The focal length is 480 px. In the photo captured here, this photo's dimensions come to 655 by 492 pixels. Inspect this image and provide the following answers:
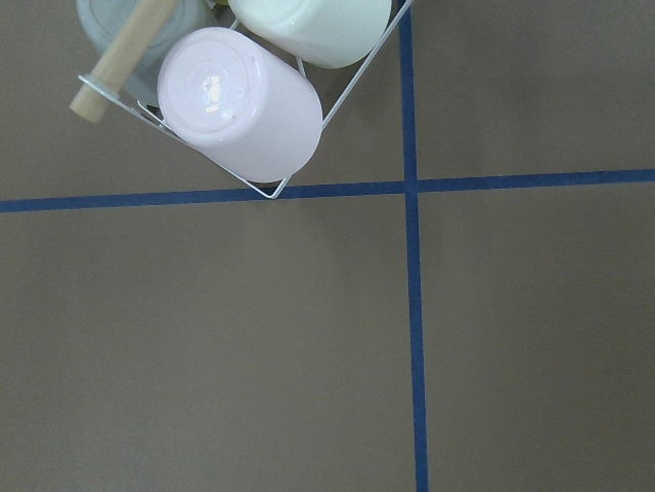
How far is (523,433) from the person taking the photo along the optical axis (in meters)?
0.382

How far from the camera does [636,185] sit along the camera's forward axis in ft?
1.221

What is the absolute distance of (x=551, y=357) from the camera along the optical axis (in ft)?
1.245

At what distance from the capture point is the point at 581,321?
37.7 cm

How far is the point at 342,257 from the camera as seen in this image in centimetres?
38.8

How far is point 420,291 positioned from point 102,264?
0.870 ft

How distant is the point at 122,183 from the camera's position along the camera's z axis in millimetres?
398

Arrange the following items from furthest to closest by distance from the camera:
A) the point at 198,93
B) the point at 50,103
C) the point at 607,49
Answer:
the point at 50,103 → the point at 607,49 → the point at 198,93

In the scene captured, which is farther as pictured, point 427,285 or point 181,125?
point 427,285

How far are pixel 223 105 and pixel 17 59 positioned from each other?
11.39 inches

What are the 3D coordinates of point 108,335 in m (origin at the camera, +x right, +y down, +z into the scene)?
(-0.185, 0.073, 0.402)

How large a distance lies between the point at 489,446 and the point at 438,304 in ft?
0.398

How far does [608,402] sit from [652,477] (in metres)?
0.070

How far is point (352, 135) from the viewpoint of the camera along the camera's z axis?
385 mm

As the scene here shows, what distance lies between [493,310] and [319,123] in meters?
0.206

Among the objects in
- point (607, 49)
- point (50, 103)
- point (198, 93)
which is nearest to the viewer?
point (198, 93)

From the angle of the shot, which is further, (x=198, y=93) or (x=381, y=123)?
(x=381, y=123)

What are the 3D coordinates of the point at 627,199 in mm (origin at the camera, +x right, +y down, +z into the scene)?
(235, -39, 373)

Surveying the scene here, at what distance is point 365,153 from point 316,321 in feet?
0.467

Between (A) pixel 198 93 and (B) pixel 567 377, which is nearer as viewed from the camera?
(A) pixel 198 93

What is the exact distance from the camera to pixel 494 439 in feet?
1.259

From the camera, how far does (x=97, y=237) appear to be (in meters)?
0.400

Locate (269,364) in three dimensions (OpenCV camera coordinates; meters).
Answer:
(-0.048, 0.095, 0.394)
